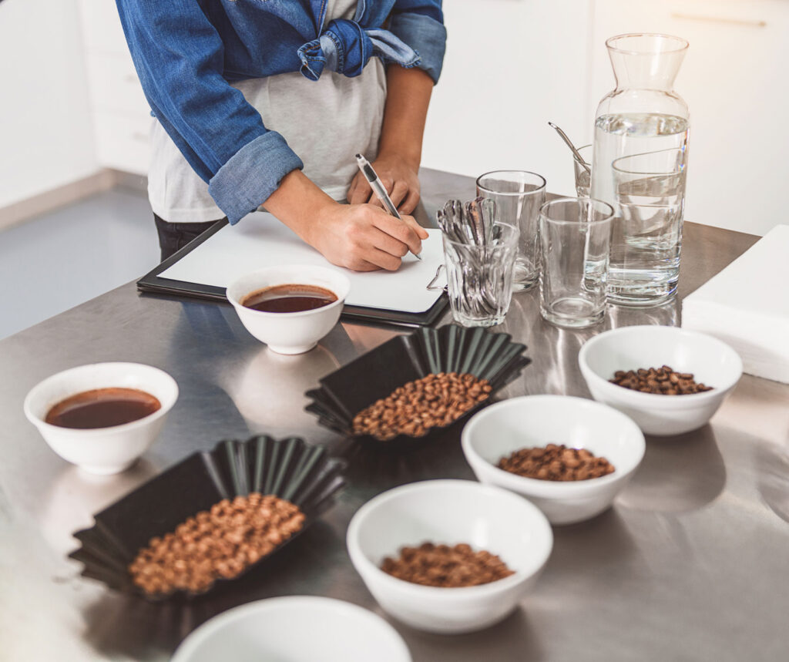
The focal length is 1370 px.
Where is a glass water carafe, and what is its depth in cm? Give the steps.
Pixel: (631, 136)
Endpoints: (641, 304), (643, 34)
Span in the image = sqrt((643 - 641)^2 + (304 - 34)^2) = 270 px
Physical span: about 25.7 cm
Distance = focal length * physical span / span in the image = 1370 * 25.7 / 270 = 130.4 cm
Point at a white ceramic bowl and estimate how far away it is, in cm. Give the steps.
Pixel: (449, 526)
Endpoints: (348, 549), (550, 552)
Span in the image = sqrt((550 - 348)^2 + (552 - 549)^2) = 202 px
Physical span: about 14.1 cm
Distance = focal length * physical span / span in the image = 1370 * 14.1 / 202 = 95.6 cm
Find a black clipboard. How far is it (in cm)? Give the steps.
Pixel: (220, 297)
Endpoints: (146, 273), (438, 318)
Span in the image = sqrt((438 - 146)^2 + (318 - 273)^2) = 295 px
Physical span: about 29.3 cm
Distance = focal length * physical span / span in the image = 1370 * 29.3 / 295 = 136.1 cm
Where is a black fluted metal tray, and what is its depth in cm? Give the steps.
Pixel: (203, 492)
Endpoints: (68, 556), (343, 461)
Span in the image = sqrt((343 - 68)^2 + (556 - 461)^2) = 291 px
Physical span: about 21.3 cm
Distance = focal length * physical span / span in the image = 1370 * 21.3 / 291 = 100.3 cm
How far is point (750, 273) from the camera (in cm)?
125.4
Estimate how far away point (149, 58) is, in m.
1.42
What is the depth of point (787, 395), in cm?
117.5
